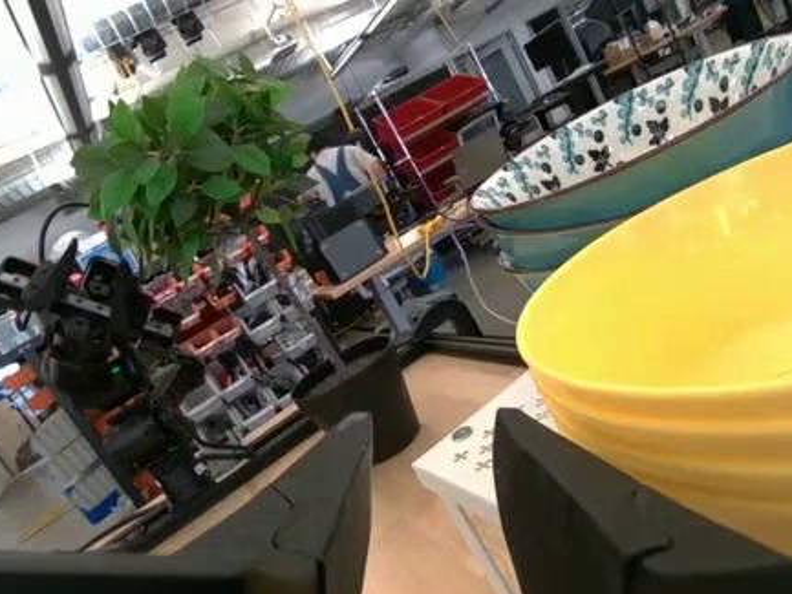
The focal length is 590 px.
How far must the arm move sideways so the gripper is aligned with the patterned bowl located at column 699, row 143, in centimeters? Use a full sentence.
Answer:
The side offset from the fingertips to the patterned bowl located at column 699, row 143 works out to 8.1 centimeters right.
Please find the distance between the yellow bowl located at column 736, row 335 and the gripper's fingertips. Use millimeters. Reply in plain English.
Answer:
Straight-line range from the fingertips to the yellow bowl located at column 736, row 335: 95 millimeters.
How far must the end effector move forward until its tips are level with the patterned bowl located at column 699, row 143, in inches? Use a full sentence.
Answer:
The axial distance from the jaws to the patterned bowl located at column 699, row 143 is 3.0 inches.
